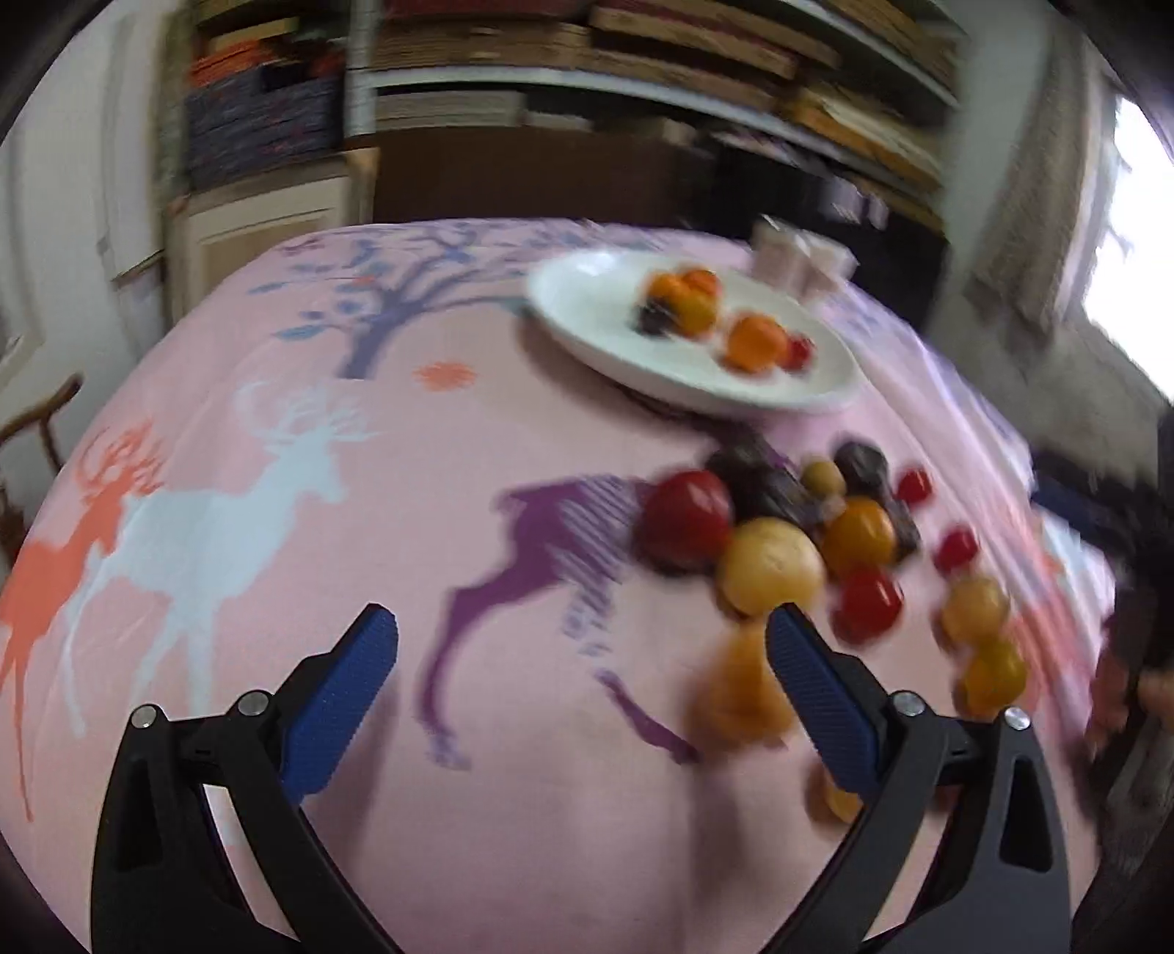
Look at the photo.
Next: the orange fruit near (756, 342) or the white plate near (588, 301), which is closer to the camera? The orange fruit.
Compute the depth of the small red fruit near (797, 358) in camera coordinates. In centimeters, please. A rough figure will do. Approx. 30 cm.
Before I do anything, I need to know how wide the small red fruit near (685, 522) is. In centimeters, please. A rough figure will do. Approx. 3 cm.
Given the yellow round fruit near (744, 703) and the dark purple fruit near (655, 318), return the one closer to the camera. The yellow round fruit.
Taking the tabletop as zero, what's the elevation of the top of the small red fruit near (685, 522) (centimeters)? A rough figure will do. Approx. 3 cm.
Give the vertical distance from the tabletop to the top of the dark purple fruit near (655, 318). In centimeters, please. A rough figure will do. Approx. 3 cm.
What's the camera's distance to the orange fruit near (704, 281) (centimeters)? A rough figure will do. Approx. 34 cm.
